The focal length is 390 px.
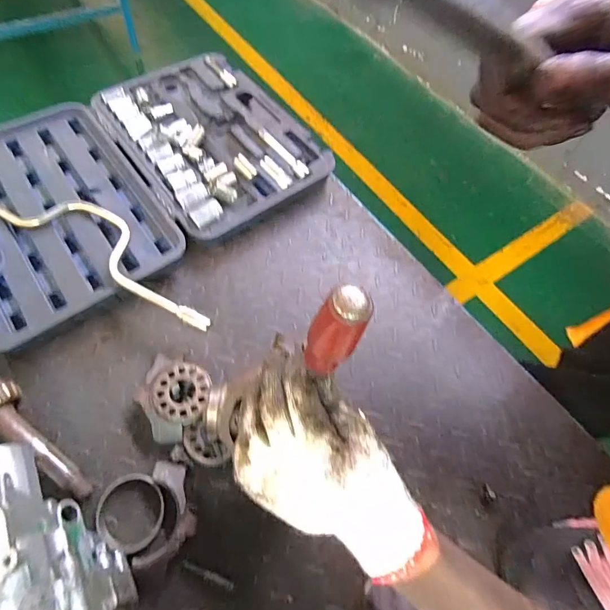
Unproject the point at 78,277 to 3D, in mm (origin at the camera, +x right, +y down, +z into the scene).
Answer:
(-311, -40, 508)

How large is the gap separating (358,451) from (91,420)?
337 mm

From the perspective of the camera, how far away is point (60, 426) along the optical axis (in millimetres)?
452

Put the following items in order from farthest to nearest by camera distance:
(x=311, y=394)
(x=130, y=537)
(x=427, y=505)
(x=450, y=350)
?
1. (x=450, y=350)
2. (x=427, y=505)
3. (x=130, y=537)
4. (x=311, y=394)

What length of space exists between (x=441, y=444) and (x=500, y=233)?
139.3cm

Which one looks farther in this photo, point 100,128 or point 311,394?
point 100,128

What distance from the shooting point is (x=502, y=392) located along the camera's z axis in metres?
0.54

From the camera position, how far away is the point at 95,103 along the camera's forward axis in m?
0.62

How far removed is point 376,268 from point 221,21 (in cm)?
239.6

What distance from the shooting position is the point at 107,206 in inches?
22.16

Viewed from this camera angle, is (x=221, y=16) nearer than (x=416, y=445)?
No

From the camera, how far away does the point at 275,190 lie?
0.59m

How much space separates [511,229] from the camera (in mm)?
1637

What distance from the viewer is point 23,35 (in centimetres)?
164.8

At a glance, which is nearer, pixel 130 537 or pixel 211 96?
pixel 130 537

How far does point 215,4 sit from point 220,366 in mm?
2544

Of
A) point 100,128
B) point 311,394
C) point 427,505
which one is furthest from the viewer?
point 100,128

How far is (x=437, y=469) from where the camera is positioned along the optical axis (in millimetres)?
492

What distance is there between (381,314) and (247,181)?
0.952ft

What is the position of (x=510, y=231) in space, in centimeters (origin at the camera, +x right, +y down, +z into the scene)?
(83.4, -31.2, 163.9)

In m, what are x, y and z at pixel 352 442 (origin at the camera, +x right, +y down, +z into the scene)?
(0.034, 0.099, 0.303)

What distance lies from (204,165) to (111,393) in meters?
0.37

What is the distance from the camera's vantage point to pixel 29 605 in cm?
25.3
